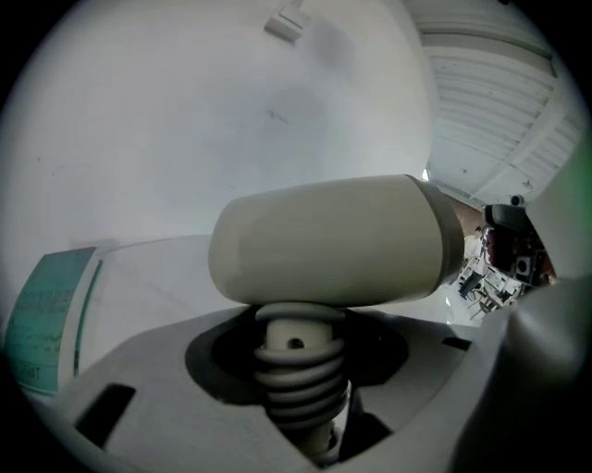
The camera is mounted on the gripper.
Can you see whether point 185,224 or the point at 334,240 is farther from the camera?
Point 185,224
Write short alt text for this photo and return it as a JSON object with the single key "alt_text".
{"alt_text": "Fisheye view of a pale cylindrical object above a grey coil, with a white surface behind it and a cluttered area at the right"}
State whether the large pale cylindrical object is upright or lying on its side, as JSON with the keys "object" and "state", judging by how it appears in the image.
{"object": "large pale cylindrical object", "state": "lying on its side"}
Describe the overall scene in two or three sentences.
A fisheye view shows a pale, rounded cylindrical object with a darker band at its right end, sitting just above a grey coiled part on light-coloured hardware. Behind it is a large, plain white surface, with a teal panel at the lower left. At the right, a cluttered area with dark and light items can be seen beneath a ribbed white surface.
